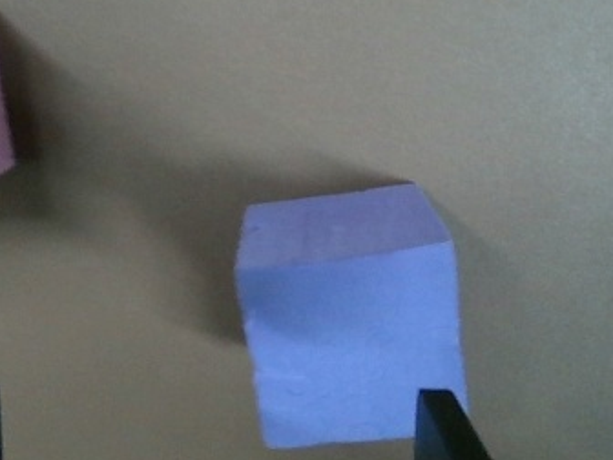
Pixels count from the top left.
From this photo, how wide is the sky-blue block?
Around 2.2 inches
Estimate the distance between the camera and the sky-blue block.
Around 7.3 inches
